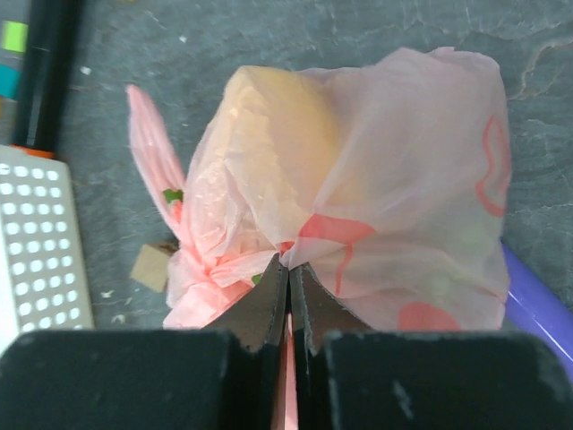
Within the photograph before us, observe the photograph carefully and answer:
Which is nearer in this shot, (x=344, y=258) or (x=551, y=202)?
(x=344, y=258)

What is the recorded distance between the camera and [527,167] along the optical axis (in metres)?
0.268

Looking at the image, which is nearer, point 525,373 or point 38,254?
point 525,373

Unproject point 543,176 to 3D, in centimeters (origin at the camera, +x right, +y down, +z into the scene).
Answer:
(18.1, -2.7, 26.6)

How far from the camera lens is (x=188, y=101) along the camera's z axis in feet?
1.074

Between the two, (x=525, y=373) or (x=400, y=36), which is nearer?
(x=525, y=373)

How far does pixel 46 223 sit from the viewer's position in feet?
1.028

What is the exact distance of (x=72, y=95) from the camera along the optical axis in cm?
35.4

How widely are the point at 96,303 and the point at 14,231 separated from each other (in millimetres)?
99

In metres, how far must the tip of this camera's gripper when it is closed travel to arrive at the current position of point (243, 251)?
0.025

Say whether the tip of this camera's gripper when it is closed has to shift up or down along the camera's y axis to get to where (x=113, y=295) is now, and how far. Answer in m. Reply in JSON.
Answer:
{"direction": "down", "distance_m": 0.054}

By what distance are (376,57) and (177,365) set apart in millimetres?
301

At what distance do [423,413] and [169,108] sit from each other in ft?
1.111

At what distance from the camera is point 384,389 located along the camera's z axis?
0.030 m

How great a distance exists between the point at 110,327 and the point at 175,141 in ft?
0.576

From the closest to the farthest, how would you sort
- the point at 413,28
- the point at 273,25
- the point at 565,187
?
1. the point at 565,187
2. the point at 413,28
3. the point at 273,25

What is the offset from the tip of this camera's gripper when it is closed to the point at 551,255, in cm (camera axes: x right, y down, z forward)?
(18.4, 1.1, 11.6)

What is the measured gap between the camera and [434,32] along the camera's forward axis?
282mm

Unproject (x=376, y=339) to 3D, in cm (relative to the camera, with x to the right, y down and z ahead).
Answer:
(0.8, 1.1, 3.3)

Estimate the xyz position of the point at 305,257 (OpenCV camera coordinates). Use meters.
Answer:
(0.007, 0.016, 0.146)

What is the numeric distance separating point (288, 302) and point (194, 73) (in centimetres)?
27.6

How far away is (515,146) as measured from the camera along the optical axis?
27.0cm

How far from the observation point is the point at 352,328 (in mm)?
78

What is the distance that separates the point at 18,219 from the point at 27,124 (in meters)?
0.098

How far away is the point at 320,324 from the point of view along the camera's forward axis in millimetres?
80

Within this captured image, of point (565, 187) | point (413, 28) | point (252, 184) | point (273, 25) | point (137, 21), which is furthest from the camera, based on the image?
point (137, 21)

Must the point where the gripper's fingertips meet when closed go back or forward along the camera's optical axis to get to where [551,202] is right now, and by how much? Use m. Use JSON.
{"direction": "forward", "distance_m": 0.116}
